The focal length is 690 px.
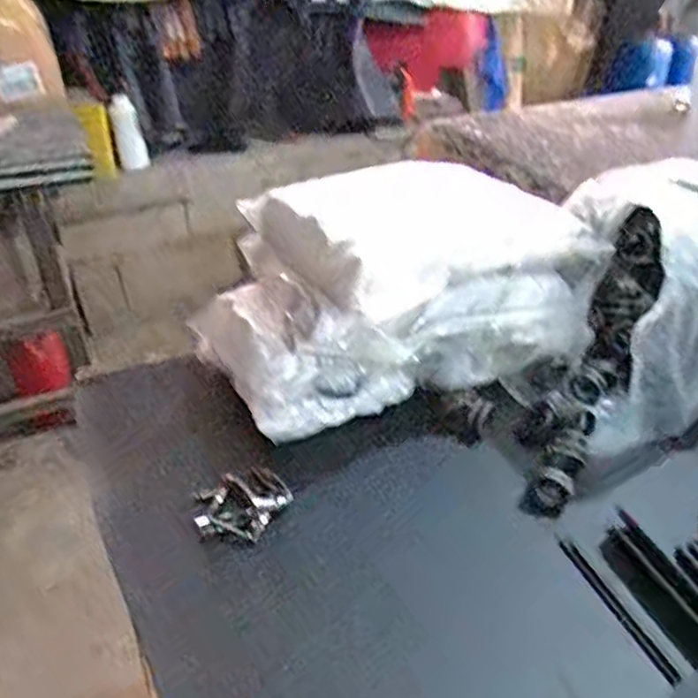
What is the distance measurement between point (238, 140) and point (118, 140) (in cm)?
38.7

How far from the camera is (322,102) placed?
2388mm

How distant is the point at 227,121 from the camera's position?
2287 mm

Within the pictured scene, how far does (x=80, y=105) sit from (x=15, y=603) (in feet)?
4.567

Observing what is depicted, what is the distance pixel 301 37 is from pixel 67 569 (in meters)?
1.743

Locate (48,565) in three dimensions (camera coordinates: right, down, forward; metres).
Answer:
(-0.660, 0.474, 1.508)

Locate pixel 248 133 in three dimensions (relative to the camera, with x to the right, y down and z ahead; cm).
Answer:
(-34.2, -73.4, 234.5)

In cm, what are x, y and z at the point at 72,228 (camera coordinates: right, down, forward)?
(-82.3, -36.0, 205.1)

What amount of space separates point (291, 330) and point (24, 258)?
1263mm

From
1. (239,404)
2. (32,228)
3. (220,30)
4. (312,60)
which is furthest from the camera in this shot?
(312,60)

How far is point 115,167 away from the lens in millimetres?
2152

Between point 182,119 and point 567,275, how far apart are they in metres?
1.902

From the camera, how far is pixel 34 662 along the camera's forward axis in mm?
1440

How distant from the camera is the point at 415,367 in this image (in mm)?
630

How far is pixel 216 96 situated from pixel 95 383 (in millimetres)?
1708

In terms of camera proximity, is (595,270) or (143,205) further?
(143,205)

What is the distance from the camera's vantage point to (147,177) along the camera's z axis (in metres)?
2.210

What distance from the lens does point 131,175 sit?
215.4cm

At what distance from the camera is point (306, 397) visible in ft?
1.956

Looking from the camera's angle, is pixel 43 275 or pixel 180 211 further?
pixel 180 211

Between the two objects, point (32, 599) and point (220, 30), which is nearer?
point (32, 599)

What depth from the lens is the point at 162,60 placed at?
2.153 meters

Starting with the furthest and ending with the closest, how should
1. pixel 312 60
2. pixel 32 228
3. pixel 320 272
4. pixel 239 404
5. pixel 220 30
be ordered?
1. pixel 312 60
2. pixel 220 30
3. pixel 32 228
4. pixel 239 404
5. pixel 320 272
